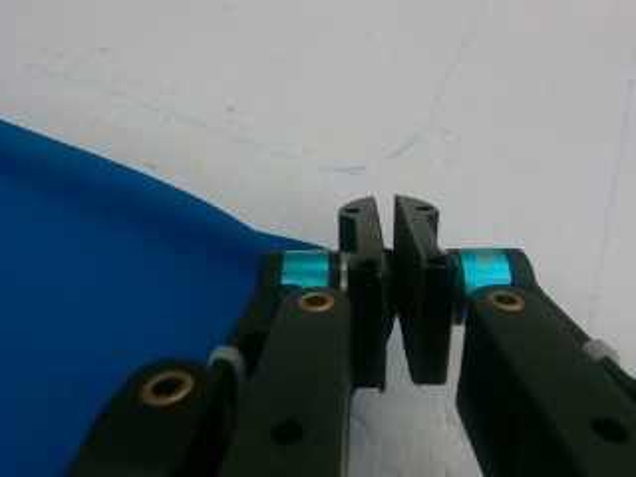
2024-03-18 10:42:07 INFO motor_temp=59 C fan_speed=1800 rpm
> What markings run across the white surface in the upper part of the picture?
Thin, faint blue lines
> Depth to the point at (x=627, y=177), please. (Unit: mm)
150
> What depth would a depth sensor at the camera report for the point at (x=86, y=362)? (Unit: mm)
125
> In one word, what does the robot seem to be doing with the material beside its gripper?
Grasping
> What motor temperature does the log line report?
59 C
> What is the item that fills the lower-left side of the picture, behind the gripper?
A blue cloth
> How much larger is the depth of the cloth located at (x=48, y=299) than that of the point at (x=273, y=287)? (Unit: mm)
49
